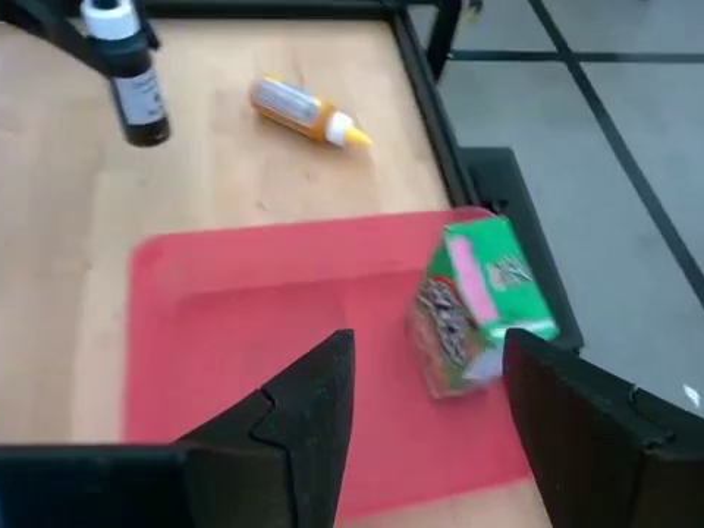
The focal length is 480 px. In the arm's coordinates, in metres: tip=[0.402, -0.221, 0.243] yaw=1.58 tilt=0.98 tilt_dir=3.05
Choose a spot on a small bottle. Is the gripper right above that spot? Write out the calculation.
Small bottle: pixel (280, 100)
Going straight down, the gripper lands at: (342, 507)
Error right in the picture ≈ -0.077 m
Error up in the picture ≈ 0.324 m
Picture right, in the arm's axes = (cos(yaw), sin(yaw)) = (cos(1.58), sin(1.58)) = (-0.009, 1.000)
Picture up, in the arm's axes = (-sin(yaw), cos(yaw)) = (-1.000, -0.009)
Move = error right · picture right + error up · picture up = -0.077 · (-0.009, 1.000) + 0.324 · (-1.000, -0.009) = (-0.323, -0.080) m
Goal = tip + move = (0.402, -0.221) + (-0.323, -0.080) = (0.079, -0.301) m
Distance to move = √((-0.323)² + (-0.080)²) = 0.333 m
Lined up (within 0.02 m)? 0.333 ≥ 0.02, so no
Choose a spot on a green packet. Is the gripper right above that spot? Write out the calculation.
Green packet: pixel (478, 298)
Going straight down, the gripper lands at: (342, 507)
Error right in the picture ≈ 0.059 m
Error up in the picture ≈ 0.085 m
Picture right, in the arm's axes = (cos(yaw), sin(yaw)) = (cos(1.58), sin(1.58)) = (-0.009, 1.000)
Picture up, in the arm's axes = (-sin(yaw), cos(yaw)) = (-1.000, -0.009)
Move = error right · picture right + error up · picture up = 0.059 · (-0.009, 1.000) + 0.085 · (-1.000, -0.009) = (-0.086, 0.058) m
Goal = tip + move = (0.402, -0.221) + (-0.086, 0.058) = (0.316, -0.163) m
Distance to move = √((-0.086)² + 0.058²) = 0.104 m
Lined up (within 0.02 m)? 0.104 ≥ 0.02, so no
